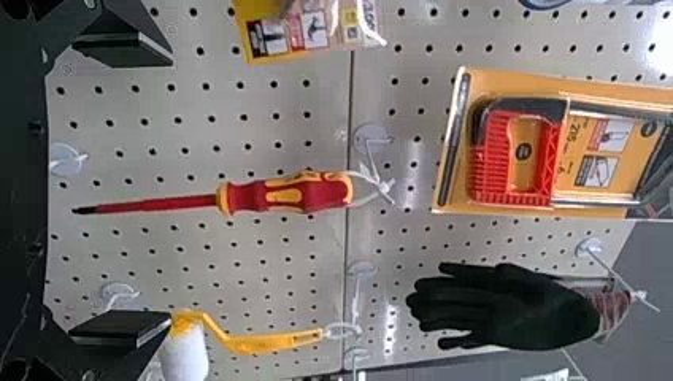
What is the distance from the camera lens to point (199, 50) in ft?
0.944

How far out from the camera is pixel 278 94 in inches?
12.32

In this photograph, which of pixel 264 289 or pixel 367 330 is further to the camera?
pixel 367 330

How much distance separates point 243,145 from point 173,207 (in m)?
0.098

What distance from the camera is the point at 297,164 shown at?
349 mm

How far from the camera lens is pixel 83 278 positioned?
379 millimetres

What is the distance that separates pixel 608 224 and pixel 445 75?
1.099 feet

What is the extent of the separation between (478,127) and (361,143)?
0.396 ft

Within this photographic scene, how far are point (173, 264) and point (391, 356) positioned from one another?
35.8cm

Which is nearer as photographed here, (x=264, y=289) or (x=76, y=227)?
(x=76, y=227)

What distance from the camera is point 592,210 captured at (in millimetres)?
317

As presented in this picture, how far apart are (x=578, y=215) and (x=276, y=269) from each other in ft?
1.051

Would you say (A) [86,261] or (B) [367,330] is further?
(B) [367,330]

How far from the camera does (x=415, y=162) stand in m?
0.372

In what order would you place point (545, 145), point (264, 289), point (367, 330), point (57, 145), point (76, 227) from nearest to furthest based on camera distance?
point (545, 145), point (57, 145), point (76, 227), point (264, 289), point (367, 330)

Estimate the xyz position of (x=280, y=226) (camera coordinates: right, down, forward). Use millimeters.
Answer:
(-63, 41, 384)

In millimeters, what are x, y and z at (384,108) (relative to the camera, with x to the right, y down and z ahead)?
(47, -79, 336)

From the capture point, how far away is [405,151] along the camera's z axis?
36.2 cm

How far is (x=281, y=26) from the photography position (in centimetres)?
21.2

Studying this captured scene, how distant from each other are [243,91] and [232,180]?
0.298 feet

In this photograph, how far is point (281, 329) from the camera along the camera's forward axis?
1.540 feet

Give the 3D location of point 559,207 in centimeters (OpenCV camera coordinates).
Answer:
(20.0, 1.6, 30.6)

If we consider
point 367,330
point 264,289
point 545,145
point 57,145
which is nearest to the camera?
point 545,145
